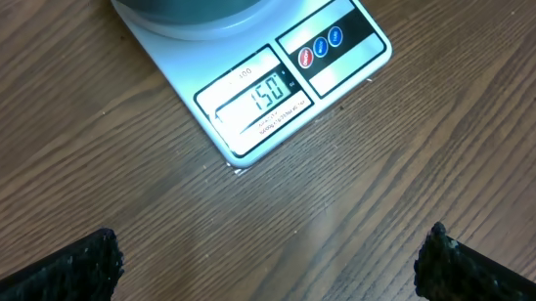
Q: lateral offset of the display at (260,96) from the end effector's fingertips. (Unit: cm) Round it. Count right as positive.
-1
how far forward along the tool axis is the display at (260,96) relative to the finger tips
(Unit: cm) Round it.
14
